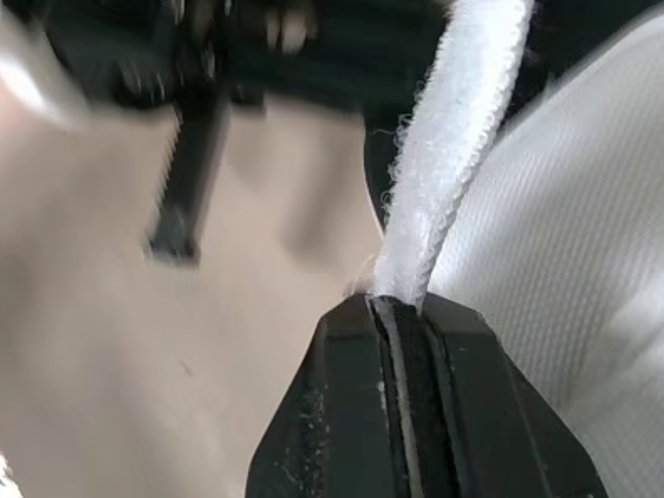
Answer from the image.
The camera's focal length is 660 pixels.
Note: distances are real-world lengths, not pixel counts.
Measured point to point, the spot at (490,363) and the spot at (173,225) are 11.3 cm apart.
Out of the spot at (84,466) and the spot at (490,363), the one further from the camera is the spot at (84,466).
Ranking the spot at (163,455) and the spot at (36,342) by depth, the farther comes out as the spot at (36,342).
